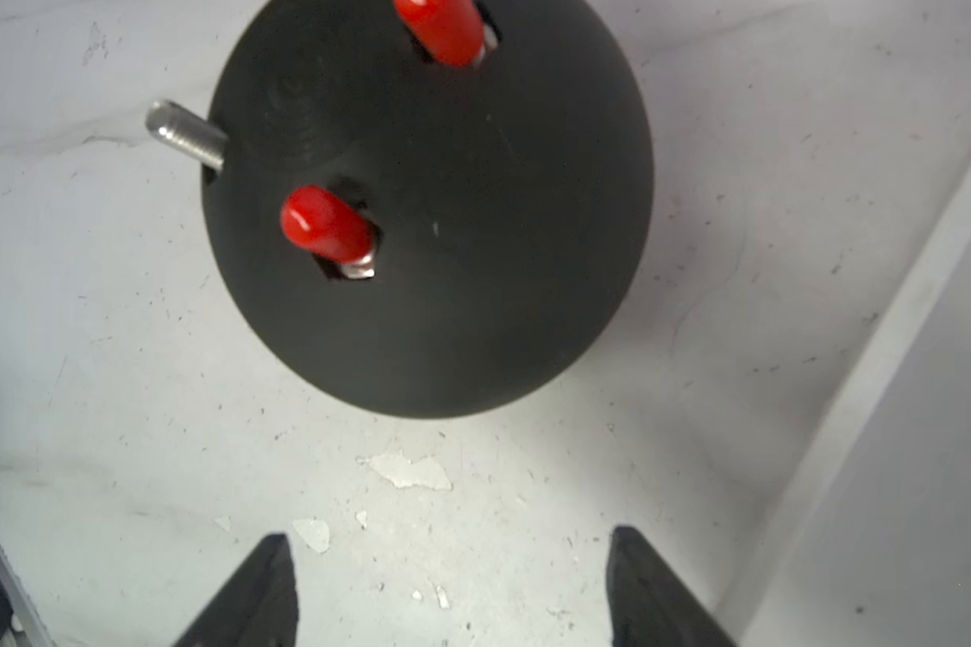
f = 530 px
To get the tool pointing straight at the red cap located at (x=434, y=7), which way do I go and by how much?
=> Move 0.2 centimeters to the left and 8.4 centimeters up.
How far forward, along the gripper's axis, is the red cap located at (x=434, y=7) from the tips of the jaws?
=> I'd say 2.8 centimeters.
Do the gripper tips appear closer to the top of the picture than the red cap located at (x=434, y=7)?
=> No.
